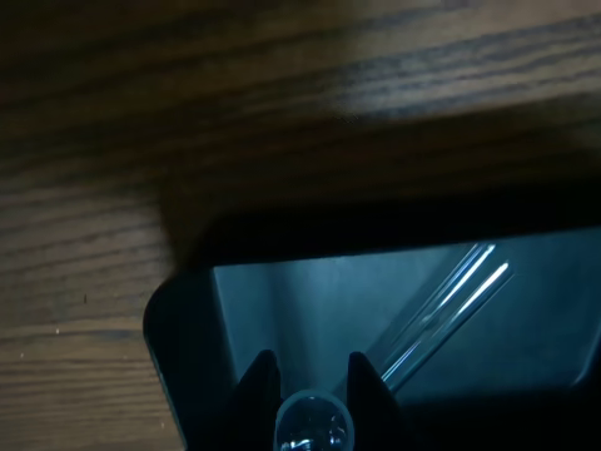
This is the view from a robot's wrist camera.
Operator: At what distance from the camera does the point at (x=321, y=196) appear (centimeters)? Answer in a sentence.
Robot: The estimated depth of the point at (x=321, y=196) from the camera is 13.5 centimeters.
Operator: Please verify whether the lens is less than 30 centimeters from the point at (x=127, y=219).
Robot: Yes.
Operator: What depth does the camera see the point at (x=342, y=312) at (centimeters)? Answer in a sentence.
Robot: Relative to the camera, the point at (x=342, y=312) sits at a depth of 15.6 centimeters.
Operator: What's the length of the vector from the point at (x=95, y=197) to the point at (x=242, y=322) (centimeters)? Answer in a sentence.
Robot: Measured point to point, the point at (x=95, y=197) and the point at (x=242, y=322) are 6.7 centimeters apart.
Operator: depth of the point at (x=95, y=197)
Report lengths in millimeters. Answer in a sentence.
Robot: Along the camera's viewing axis, the point at (x=95, y=197) is 130 millimeters out.
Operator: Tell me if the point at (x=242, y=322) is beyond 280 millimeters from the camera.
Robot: No.
